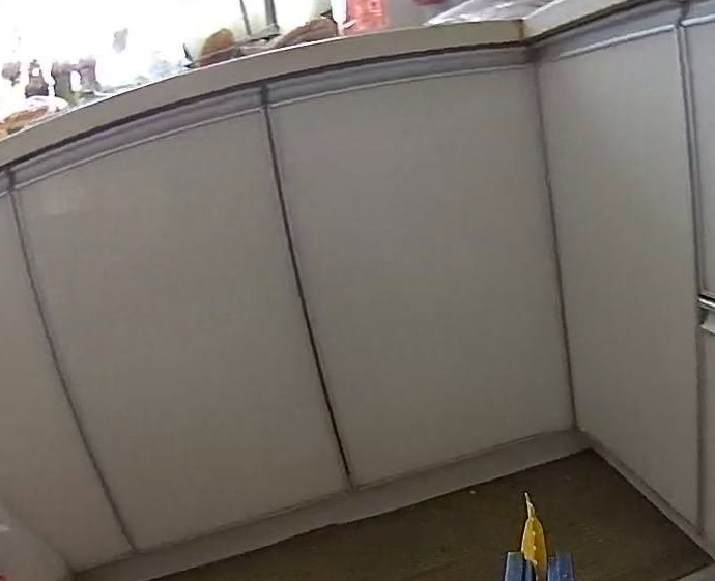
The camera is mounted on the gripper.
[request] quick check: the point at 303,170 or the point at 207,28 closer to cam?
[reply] point at 303,170
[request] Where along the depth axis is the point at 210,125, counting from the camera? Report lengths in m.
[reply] 0.879
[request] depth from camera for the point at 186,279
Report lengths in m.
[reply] 0.912
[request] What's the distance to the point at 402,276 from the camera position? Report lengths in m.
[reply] 0.954
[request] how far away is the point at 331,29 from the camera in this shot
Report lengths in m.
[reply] 0.925
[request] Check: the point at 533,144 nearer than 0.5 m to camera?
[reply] no
